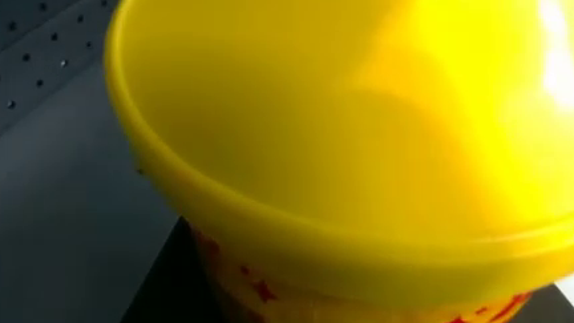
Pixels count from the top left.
how far away is the surface at x=19, y=315 from the camera in this shot
No need to be exact. Don't use digits. two hundred forty millimetres
What's nearer the camera in this picture, the surface at x=8, y=117 or the surface at x=101, y=302? the surface at x=101, y=302
From the camera's point of view, is the surface at x=108, y=145 or the surface at x=20, y=306 farther away? the surface at x=108, y=145
